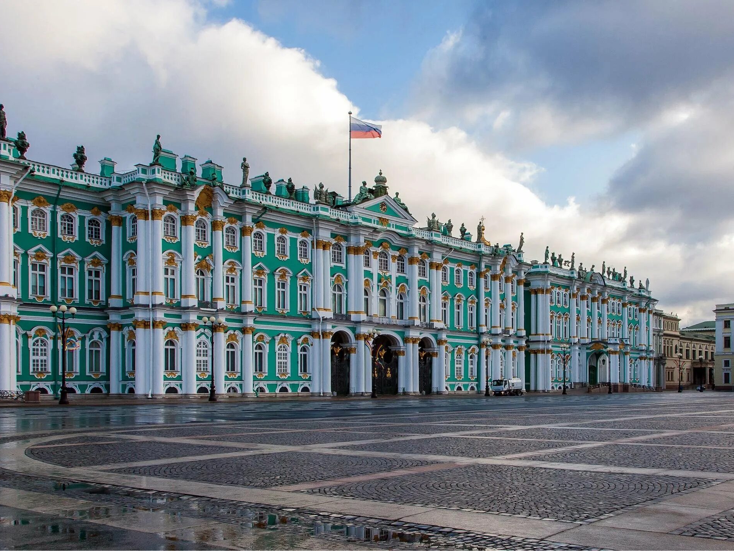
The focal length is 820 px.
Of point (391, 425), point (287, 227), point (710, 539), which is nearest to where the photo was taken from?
point (710, 539)

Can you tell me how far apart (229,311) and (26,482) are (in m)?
50.9

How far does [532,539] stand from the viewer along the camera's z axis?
8.84m

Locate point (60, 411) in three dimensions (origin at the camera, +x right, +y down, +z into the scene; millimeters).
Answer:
(-13677, 6079, 36397)

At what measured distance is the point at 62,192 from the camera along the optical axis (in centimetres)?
5688

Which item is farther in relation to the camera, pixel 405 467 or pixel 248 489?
pixel 405 467

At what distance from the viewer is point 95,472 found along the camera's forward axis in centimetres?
1426

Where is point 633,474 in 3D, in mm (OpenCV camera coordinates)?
(4595, 3427, 14063)

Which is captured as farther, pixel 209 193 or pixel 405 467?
pixel 209 193

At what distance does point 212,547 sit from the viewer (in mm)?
8409

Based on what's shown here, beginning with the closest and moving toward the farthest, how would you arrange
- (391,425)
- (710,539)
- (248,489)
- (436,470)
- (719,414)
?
(710,539), (248,489), (436,470), (391,425), (719,414)

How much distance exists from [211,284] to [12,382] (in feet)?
53.0

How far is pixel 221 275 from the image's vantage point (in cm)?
6277

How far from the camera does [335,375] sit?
7282 cm

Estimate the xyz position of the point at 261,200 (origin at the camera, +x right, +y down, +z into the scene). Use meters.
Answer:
(-8.59, -6.09, 66.51)

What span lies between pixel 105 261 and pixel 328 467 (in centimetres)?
4876

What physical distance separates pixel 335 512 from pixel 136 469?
5.62 metres

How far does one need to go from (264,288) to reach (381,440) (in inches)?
1854

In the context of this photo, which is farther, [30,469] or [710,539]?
[30,469]

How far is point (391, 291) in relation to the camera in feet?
257

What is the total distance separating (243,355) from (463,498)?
5431cm

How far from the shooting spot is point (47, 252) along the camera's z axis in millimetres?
56005

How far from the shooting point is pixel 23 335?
2130 inches
